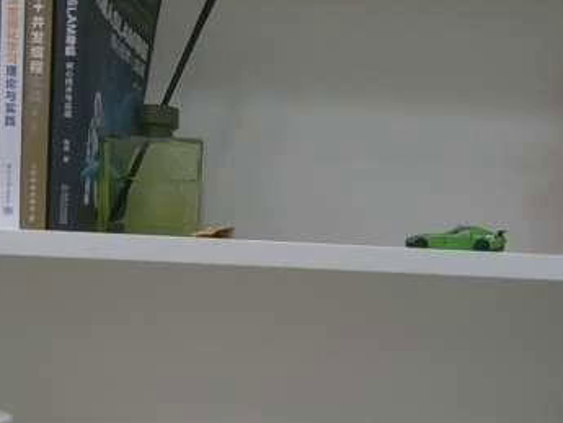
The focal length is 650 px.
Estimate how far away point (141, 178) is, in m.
0.559
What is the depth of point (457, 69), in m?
0.683
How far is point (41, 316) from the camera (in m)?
0.688
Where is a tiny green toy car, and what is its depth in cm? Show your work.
Location: (464, 237)
Edges: (413, 235), (505, 239)
Span in the image = sqrt((505 - 413)^2 + (239 - 235)^2) = 92 px
Physical span: about 7.3 cm
Depth = focal length * physical span / span in the image = 650 * 7.3 / 92 = 51.6 cm
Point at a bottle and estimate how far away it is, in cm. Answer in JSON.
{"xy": [149, 193], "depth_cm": 55.9}
